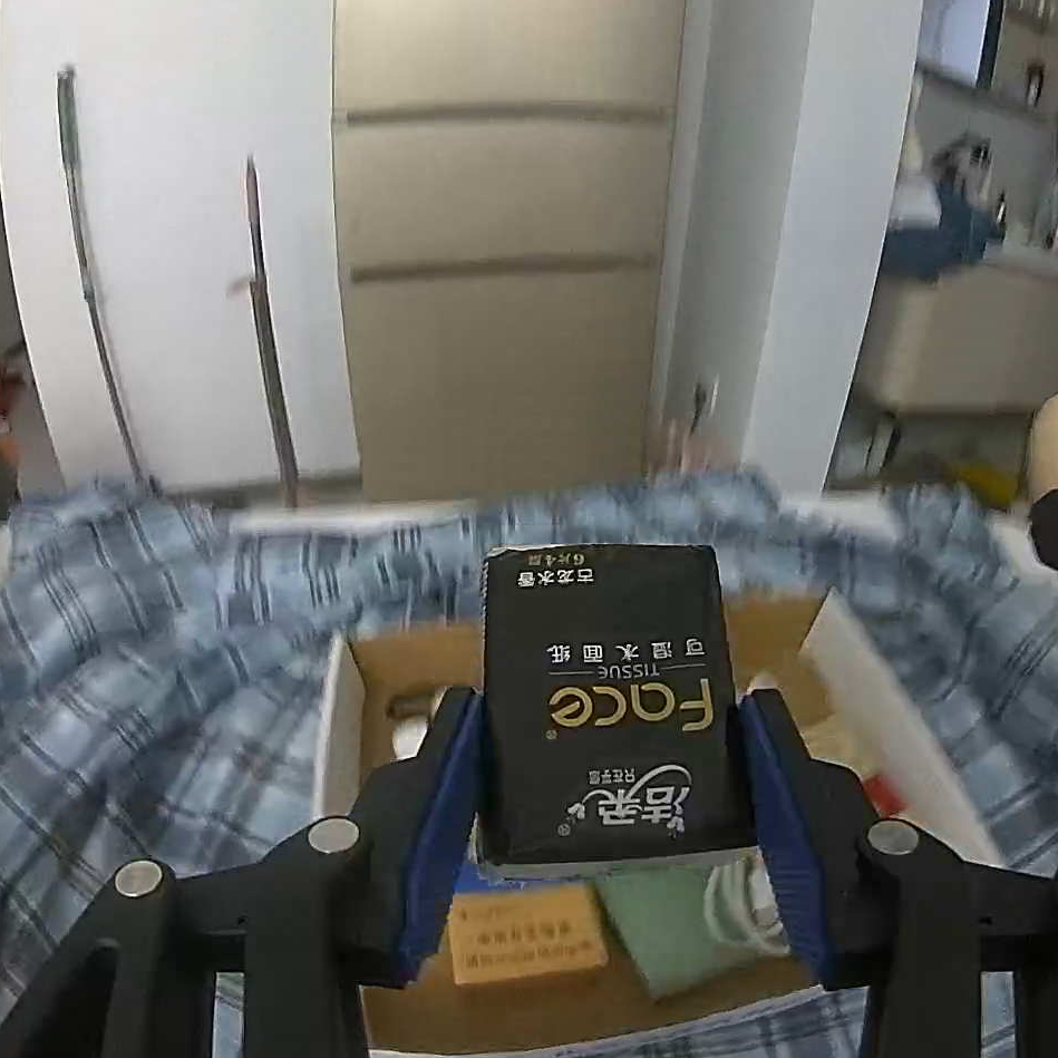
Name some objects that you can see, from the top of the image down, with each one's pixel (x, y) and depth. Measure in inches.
beige cabinet: [483, 382]; 44.2 in
cardboard box: [817, 652]; 13.6 in
white cable: [739, 910]; 8.4 in
green pouch: [657, 914]; 8.9 in
orange small box: [495, 937]; 7.9 in

